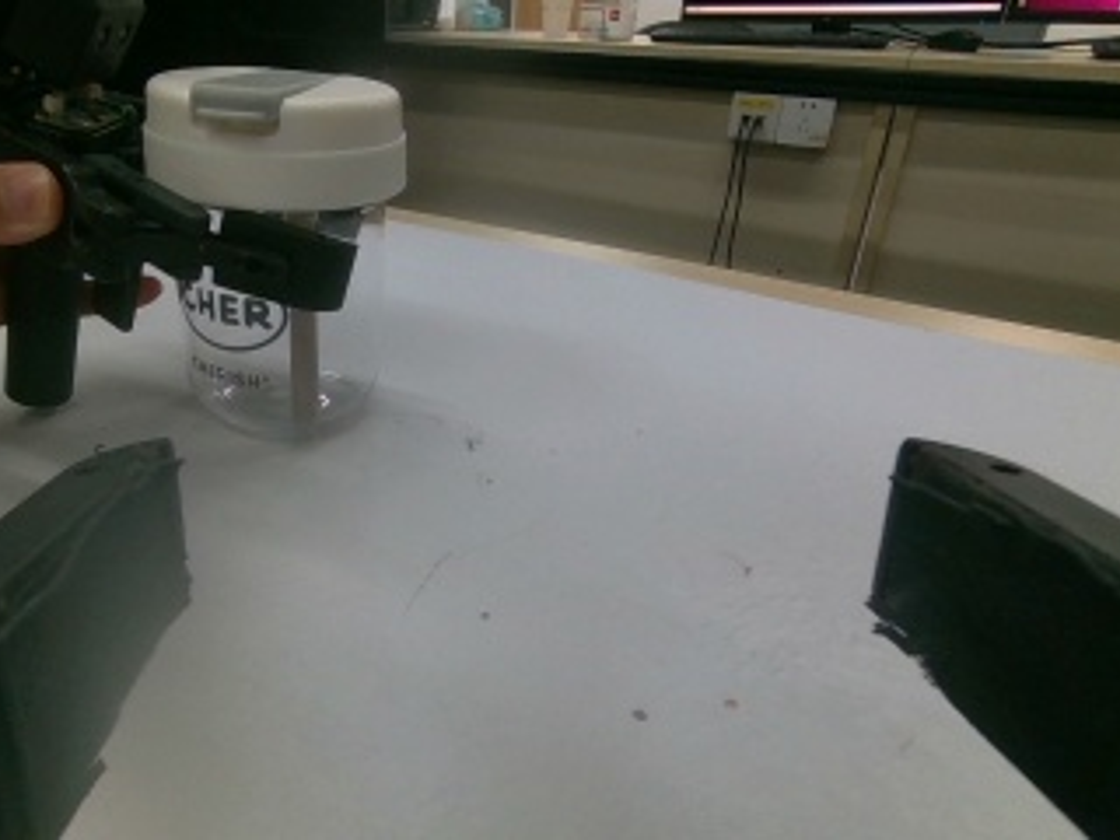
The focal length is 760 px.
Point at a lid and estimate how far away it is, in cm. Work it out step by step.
Location: (264, 138)
Opposite edges: (145, 138), (404, 138)
Apparent size = 404 - 145 = 259 px
Real size: about 7.8 cm
Distance = focal length * real size / apparent size = 760 * 7.8 / 259 = 22.9 cm
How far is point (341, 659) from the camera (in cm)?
18.6
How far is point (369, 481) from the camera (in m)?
0.25
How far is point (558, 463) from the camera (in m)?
0.27
